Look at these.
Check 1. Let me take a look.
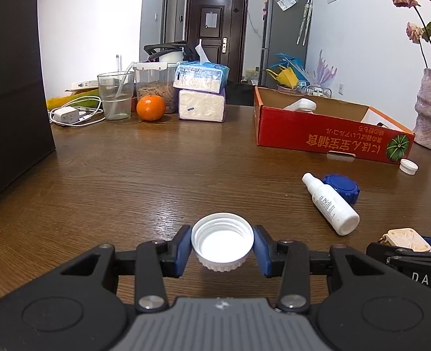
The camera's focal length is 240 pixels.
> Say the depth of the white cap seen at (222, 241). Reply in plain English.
It's roughly 14.7 centimetres from the lens.
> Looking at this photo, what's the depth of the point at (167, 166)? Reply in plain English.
Roughly 33.9 centimetres from the viewpoint.
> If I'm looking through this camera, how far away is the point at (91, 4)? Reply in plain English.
Roughly 207.4 centimetres.
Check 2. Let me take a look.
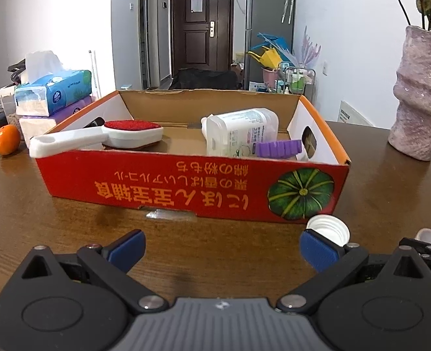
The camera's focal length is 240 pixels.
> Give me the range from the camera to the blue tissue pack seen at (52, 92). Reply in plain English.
I'd say 31.8 centimetres.
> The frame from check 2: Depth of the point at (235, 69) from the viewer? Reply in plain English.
It's roughly 399.0 centimetres from the lens.
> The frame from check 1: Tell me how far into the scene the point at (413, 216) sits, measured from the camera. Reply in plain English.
Estimated at 24.9 centimetres.
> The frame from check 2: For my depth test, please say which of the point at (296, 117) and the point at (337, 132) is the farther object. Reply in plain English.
The point at (337, 132) is further.
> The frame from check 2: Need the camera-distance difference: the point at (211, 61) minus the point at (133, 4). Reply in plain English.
That's about 175.9 centimetres.
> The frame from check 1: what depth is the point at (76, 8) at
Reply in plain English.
Maybe 208.7 centimetres.
